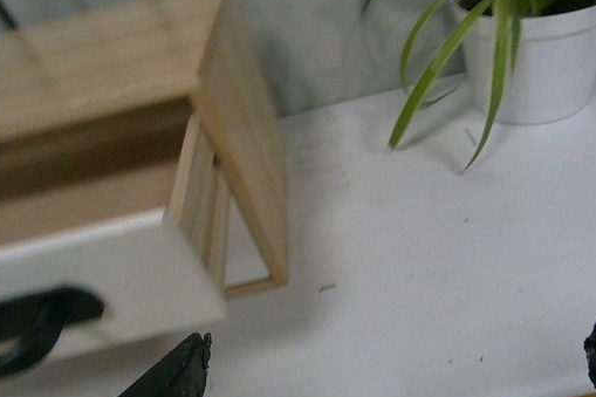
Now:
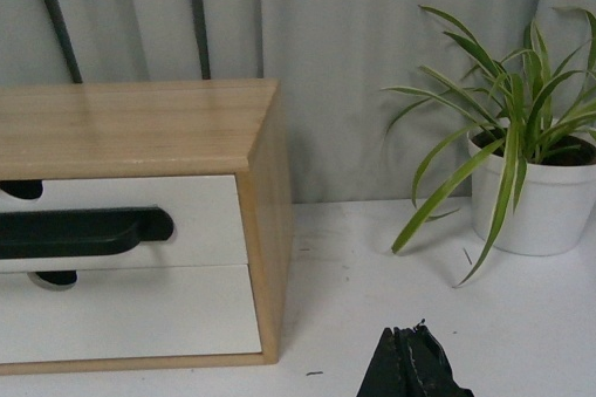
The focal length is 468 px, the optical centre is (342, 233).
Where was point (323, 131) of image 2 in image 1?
[293, 30]
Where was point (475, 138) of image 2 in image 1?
[462, 2]
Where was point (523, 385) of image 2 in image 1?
[544, 262]
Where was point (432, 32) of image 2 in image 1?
out of view
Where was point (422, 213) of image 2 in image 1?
[413, 100]
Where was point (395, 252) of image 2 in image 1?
[393, 147]
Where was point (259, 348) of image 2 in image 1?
[267, 273]
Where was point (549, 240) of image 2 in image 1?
[557, 103]
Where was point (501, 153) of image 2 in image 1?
[491, 13]
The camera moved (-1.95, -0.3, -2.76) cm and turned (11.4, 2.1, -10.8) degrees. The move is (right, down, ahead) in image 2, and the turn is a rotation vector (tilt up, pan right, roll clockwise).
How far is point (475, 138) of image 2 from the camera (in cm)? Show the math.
Match in image 1: (462, 2)
Lens distortion: small
Corrected for the turn = (462, 2) rotated by (-11.4, -2.1, 10.8) degrees = (466, 132)
Shift in x = 466 − 475 = -9 px, too small to triangulate
Depth by eye ≈ 59.4 cm
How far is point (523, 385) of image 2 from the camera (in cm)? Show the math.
Match in image 1: (544, 262)
Lens distortion: small
Corrected for the turn = (544, 262) rotated by (-11.4, -2.1, 10.8) degrees = (514, 394)
Shift in x = 514 − 523 = -9 px, too small to triangulate
Depth by eye ≈ 41.9 cm
